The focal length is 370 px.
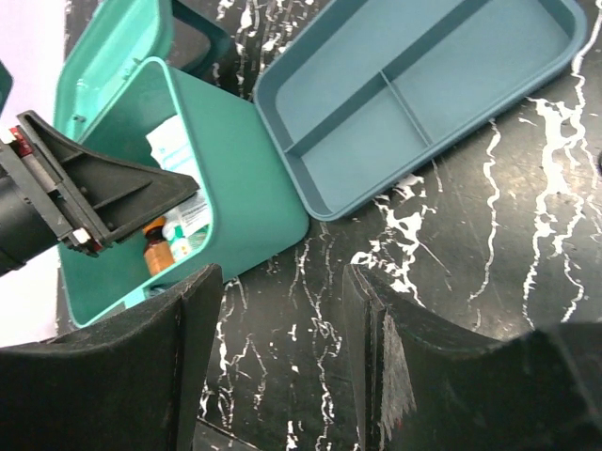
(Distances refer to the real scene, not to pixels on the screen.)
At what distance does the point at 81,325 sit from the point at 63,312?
1.173 feet

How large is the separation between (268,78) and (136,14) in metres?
0.178

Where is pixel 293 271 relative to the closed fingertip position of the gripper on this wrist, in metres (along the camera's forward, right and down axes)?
(0.202, 0.001, 0.023)

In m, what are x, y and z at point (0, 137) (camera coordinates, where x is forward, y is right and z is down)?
(0.229, -0.189, -0.057)

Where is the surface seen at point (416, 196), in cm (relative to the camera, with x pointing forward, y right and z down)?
(28.6, 8.9, -2.5)

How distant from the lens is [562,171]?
0.765 ft

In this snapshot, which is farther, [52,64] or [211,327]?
[52,64]

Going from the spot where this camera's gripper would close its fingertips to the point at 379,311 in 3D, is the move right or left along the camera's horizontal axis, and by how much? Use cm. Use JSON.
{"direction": "right", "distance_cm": 2.7}

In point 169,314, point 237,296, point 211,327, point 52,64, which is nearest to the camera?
point 169,314

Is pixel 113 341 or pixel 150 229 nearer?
pixel 113 341

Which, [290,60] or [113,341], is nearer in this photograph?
[113,341]

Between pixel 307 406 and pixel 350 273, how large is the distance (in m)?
0.260

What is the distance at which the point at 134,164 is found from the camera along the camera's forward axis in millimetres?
269

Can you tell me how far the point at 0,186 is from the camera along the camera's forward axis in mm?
237

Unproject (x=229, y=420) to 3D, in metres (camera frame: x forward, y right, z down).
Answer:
(0.400, -0.078, 0.208)

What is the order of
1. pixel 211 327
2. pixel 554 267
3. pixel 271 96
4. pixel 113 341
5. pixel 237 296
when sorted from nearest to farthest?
pixel 113 341 → pixel 211 327 → pixel 554 267 → pixel 271 96 → pixel 237 296

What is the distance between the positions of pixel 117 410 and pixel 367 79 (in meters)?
0.303

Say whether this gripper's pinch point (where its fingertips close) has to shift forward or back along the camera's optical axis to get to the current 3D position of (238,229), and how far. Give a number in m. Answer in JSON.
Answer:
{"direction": "forward", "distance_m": 0.109}

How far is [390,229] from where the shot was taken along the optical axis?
29.8 cm

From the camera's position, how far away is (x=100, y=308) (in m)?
0.364

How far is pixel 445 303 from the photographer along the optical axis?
0.898ft

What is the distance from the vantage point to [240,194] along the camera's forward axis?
26.6 centimetres

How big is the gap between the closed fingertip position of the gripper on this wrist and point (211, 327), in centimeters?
3.5

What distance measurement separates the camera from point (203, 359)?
0.120 metres

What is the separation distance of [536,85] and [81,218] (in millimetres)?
300

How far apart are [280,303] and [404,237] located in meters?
0.139

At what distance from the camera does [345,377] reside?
320mm
